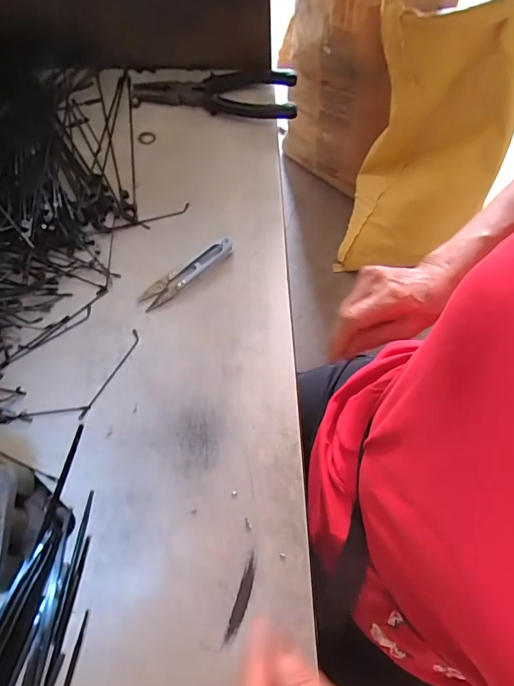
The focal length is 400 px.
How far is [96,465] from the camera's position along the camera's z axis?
32.4cm

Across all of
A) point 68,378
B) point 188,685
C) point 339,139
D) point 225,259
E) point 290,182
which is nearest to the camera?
point 188,685

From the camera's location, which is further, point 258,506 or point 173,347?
point 173,347

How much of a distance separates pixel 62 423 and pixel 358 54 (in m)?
1.06

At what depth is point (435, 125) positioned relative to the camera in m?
0.91

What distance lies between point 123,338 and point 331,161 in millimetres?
1135

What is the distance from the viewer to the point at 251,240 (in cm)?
42.2

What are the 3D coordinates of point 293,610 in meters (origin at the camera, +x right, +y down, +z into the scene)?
(0.026, 0.190, 0.272)

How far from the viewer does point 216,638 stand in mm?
270

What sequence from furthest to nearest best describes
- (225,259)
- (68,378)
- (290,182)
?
(290,182) → (225,259) → (68,378)

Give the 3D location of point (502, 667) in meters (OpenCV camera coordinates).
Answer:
(0.105, 0.140, 0.154)

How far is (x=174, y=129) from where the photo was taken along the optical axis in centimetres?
47.0

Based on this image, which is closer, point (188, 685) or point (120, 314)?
point (188, 685)

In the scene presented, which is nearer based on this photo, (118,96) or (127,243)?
(127,243)

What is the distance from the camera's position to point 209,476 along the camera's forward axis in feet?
1.04

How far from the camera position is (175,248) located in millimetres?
414

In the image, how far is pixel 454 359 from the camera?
21.4cm

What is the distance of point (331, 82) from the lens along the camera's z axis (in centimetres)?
104.4

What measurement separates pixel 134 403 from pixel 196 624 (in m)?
0.17

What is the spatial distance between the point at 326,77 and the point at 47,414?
40.98 inches

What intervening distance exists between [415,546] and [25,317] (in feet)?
1.19

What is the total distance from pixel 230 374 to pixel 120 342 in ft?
0.33

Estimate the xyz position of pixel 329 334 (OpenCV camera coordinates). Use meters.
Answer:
(0.216, -0.021, 1.181)
